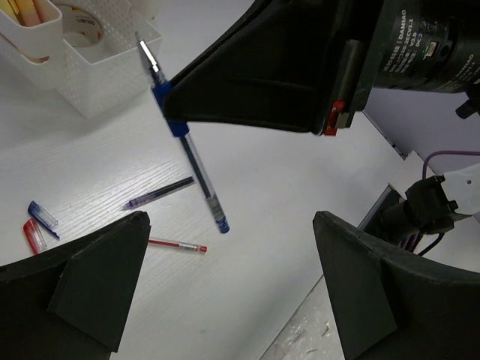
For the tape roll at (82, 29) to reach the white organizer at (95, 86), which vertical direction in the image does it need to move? down
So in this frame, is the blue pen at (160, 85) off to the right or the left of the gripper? left
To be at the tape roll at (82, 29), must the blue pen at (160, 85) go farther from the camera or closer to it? farther
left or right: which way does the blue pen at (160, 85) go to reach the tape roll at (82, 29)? left
